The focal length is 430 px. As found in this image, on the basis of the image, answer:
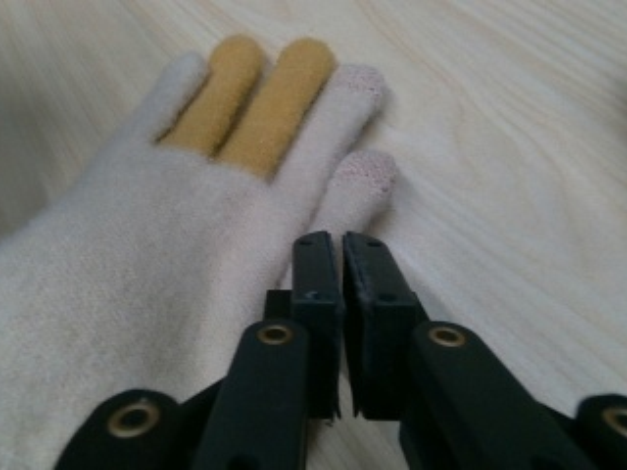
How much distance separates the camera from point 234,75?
14.6 cm

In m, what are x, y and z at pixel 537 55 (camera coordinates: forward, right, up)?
(0.154, 0.079, 0.064)

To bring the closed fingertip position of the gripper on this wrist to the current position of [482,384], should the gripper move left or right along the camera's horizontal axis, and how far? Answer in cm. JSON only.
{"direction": "right", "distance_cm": 1.9}

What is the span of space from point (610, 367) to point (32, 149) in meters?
0.198

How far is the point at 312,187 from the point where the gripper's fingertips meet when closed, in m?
0.025

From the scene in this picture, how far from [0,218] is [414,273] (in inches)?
5.53

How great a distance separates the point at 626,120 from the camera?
0.459ft

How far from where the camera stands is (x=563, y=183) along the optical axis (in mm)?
132

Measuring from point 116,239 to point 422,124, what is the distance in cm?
10.3

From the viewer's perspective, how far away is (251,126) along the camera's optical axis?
134 millimetres

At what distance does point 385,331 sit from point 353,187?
0.203 feet

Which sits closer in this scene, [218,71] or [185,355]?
[185,355]

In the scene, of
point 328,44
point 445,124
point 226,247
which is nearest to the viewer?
point 226,247

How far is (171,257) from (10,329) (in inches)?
1.49

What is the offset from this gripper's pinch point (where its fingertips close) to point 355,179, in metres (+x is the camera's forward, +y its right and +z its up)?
(0.014, 0.009, 0.023)

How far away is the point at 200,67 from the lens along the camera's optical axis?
147 millimetres

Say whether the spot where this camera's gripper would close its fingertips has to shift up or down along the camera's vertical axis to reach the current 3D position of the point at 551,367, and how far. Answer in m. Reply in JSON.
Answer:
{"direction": "down", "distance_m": 0.027}

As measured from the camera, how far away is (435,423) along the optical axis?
58mm

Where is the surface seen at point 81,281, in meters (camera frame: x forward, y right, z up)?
(0.096, -0.054, -0.011)

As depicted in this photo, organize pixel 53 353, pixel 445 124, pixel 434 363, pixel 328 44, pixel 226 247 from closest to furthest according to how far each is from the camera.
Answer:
pixel 434 363 < pixel 53 353 < pixel 226 247 < pixel 445 124 < pixel 328 44

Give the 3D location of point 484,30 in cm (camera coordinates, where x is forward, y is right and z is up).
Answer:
(16.2, 6.4, 7.7)

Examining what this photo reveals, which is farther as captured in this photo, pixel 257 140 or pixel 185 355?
pixel 257 140

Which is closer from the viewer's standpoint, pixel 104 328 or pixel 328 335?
pixel 328 335

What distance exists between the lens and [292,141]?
13.5 cm

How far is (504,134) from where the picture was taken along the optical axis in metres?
0.141

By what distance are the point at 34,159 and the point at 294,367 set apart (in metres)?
0.146

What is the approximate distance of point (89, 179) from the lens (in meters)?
0.114
